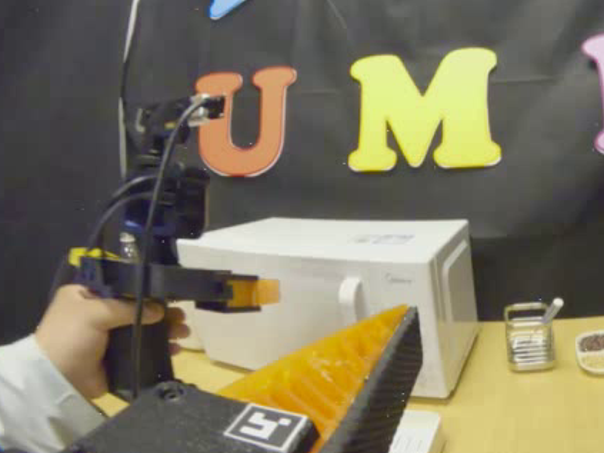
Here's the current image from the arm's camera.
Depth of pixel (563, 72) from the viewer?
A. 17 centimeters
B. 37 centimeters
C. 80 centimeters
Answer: C
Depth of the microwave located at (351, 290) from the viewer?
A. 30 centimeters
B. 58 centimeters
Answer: B
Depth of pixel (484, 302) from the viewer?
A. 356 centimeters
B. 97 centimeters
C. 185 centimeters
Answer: B
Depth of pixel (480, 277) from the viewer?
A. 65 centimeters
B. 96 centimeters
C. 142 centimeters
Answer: B
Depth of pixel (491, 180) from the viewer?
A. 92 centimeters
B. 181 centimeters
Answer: A
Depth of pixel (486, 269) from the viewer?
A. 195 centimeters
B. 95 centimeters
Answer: B
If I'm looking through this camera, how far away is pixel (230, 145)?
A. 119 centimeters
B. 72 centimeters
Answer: A
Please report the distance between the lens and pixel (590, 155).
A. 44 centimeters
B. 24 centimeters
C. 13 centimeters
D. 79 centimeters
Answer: D
